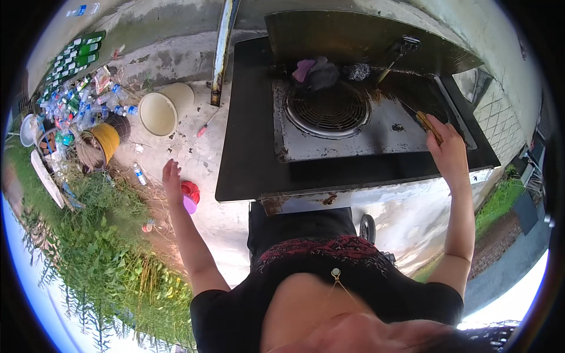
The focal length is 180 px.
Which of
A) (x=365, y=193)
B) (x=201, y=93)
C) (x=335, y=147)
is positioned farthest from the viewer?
(x=201, y=93)

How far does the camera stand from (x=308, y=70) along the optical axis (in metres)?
0.395

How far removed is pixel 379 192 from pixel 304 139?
0.206 meters

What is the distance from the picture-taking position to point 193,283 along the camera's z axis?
0.982 ft

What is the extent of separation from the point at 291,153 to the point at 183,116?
3.018 ft

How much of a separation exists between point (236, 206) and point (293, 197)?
1336 millimetres

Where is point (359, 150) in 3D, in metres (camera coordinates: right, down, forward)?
(0.185, -0.067, 0.390)

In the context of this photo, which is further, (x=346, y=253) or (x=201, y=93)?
(x=201, y=93)

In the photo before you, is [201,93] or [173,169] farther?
[201,93]

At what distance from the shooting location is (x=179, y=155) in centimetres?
117.2

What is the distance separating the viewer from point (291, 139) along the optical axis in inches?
16.45

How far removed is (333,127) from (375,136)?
0.369ft

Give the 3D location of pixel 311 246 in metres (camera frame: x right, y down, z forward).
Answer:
(0.050, 0.105, 0.271)

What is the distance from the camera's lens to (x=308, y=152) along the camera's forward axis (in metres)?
0.402

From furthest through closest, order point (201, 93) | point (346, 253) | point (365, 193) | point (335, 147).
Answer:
1. point (201, 93)
2. point (335, 147)
3. point (365, 193)
4. point (346, 253)

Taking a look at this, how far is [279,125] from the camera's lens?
1.399 ft

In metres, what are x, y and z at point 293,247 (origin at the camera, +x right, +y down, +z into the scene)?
(0.022, 0.107, 0.272)

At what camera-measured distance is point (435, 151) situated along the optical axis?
22.1 centimetres

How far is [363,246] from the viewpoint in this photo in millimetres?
259

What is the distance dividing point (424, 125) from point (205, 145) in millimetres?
1206

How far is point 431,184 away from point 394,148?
132mm

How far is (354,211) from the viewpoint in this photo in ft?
5.307
